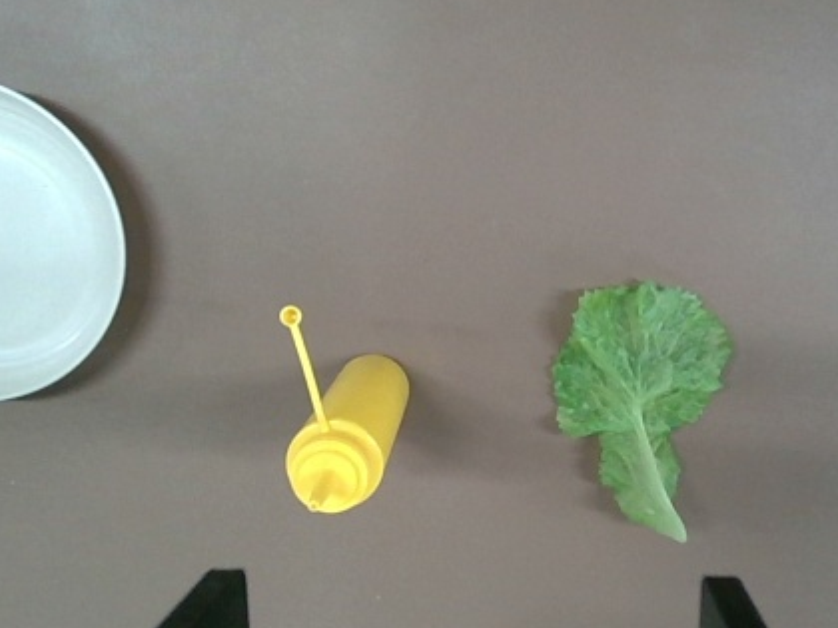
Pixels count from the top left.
(1) Give the horizontal offset in the image from the fingertips to the green lettuce leaf. Use centimetres.
Solution: Estimate: 8.6 centimetres to the right.
(2) Measure how far the yellow squeeze bottle is from the gripper's fingertips. Use centimetres.
Solution: approx 21.8 centimetres
(3) Along the gripper's pointing direction, how far is the fingertip plane from the green lettuce leaf? Use centimetres.
Solution: Estimated 33.9 centimetres.
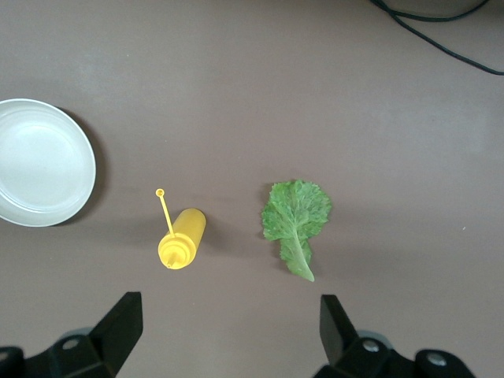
(4) Give the horizontal offset in the image from the fingertips to the green lettuce leaf. Use centimetres.
Solution: Estimate: 8.5 centimetres to the right.
(5) Measure how far the yellow squeeze bottle is from the gripper's fingertips. Use centimetres.
Solution: approx 22.4 centimetres
(6) Along the gripper's pointing direction, how far is the fingertip plane from the green lettuce leaf? Use centimetres.
Solution: Estimated 34.6 centimetres.
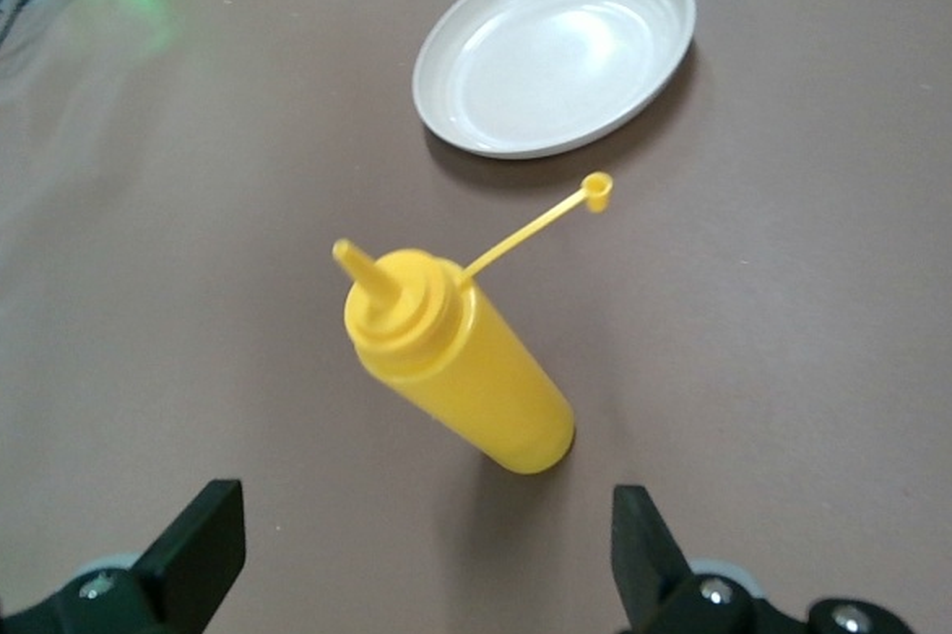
(7) Give the horizontal offset in the image from the fingertips to the yellow squeeze bottle. Use centimetres.
Solution: Estimate: 0.3 centimetres to the left.
(8) Along the gripper's pointing direction, how far is the fingertip plane from the yellow squeeze bottle? Use centimetres.
Solution: Estimated 3.7 centimetres.
